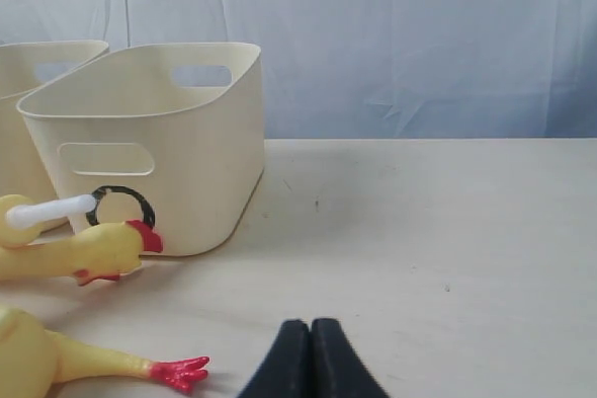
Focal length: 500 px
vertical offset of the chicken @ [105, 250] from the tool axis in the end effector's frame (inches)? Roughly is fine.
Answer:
down by 4 inches
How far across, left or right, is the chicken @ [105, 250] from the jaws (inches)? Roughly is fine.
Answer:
left by 6 inches
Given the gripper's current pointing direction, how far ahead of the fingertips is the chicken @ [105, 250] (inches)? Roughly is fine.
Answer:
11 inches
